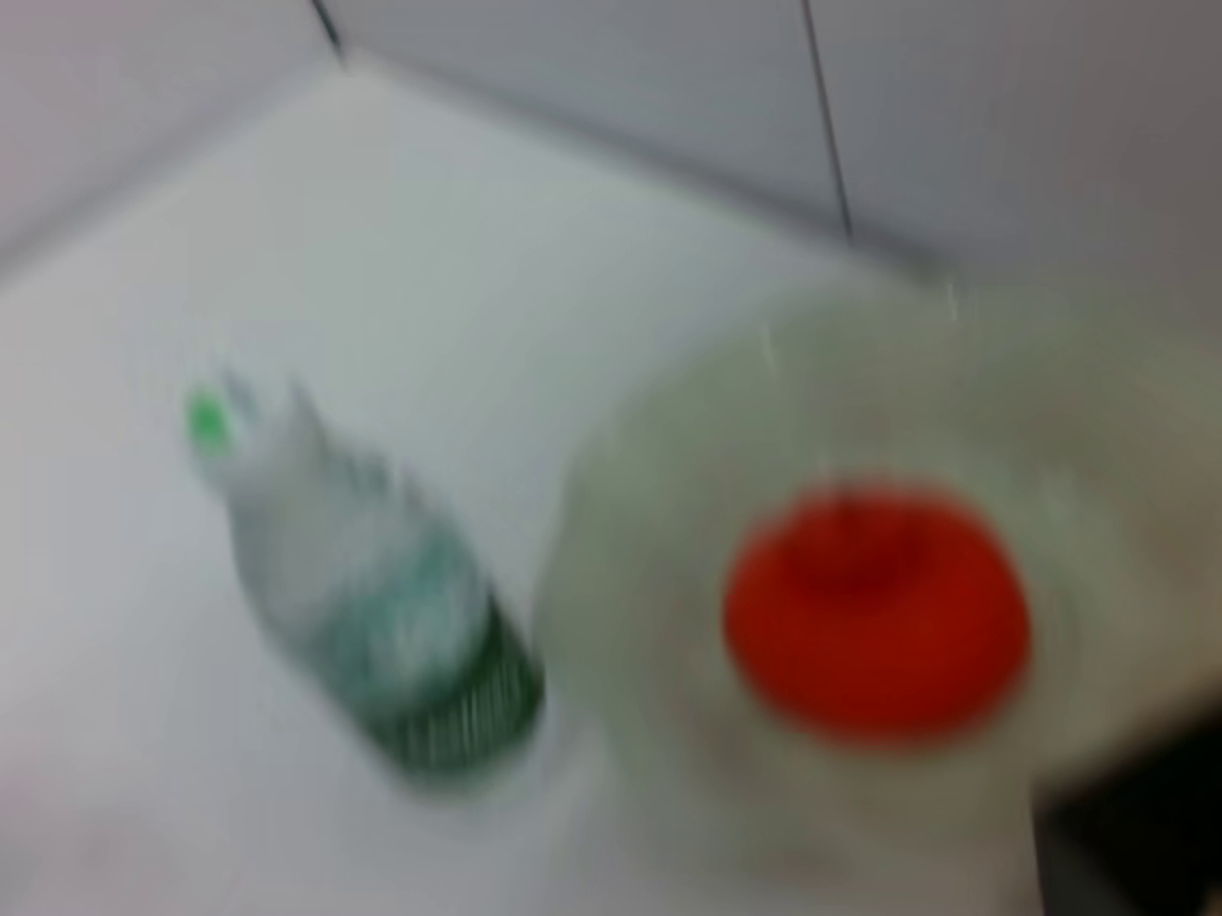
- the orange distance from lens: 35.8 centimeters
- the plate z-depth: 42.9 centimeters
